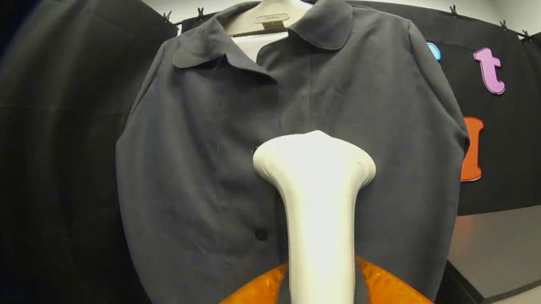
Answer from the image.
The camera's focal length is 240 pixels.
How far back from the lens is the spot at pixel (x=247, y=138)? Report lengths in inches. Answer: 10.4
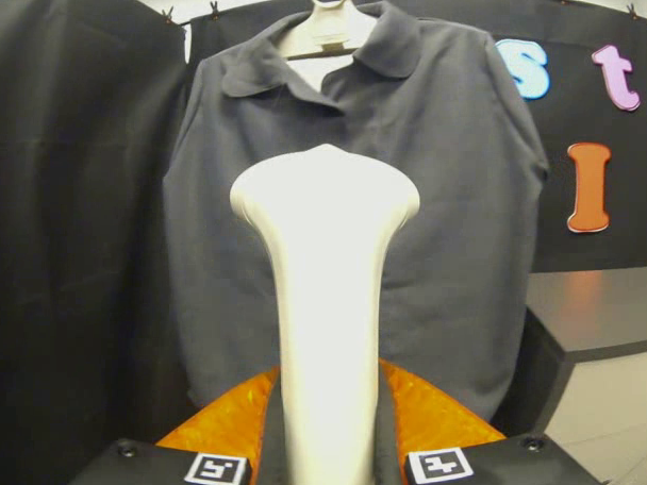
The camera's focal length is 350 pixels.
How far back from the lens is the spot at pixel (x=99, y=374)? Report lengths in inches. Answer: 28.0
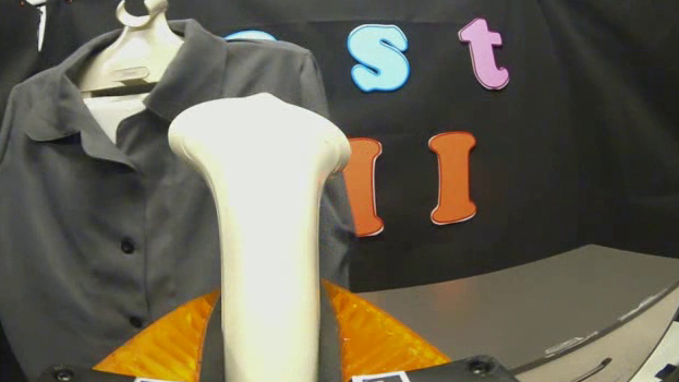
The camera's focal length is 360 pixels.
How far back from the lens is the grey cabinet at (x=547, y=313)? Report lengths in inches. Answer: 16.0
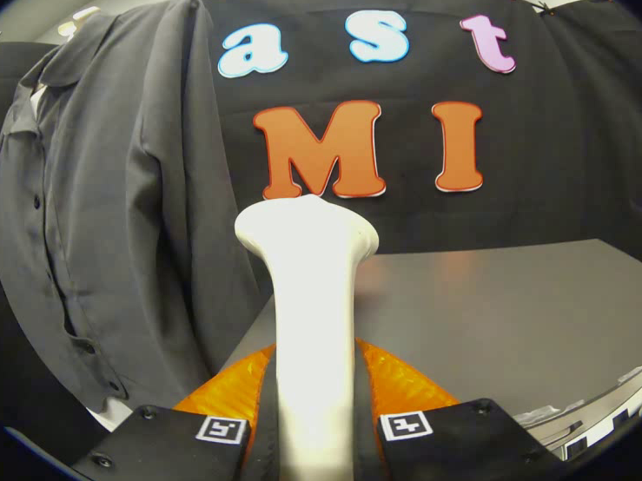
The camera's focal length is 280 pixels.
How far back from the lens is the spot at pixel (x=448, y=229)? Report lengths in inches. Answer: 33.4
